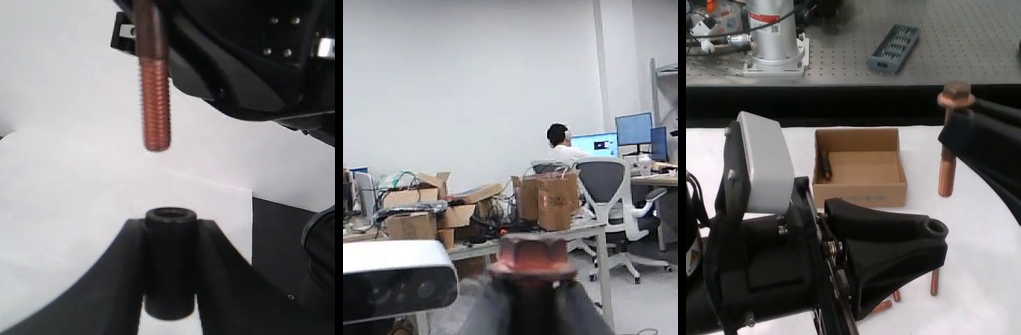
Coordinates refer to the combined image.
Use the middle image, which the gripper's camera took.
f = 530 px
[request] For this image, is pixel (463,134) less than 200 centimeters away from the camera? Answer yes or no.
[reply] No
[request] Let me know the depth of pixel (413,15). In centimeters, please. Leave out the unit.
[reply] 431.9
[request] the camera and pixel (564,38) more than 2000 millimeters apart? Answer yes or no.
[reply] Yes
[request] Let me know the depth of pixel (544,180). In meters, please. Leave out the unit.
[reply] 2.546
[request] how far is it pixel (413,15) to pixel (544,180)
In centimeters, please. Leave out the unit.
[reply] 239.6
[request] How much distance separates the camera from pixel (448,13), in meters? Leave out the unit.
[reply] 4.441
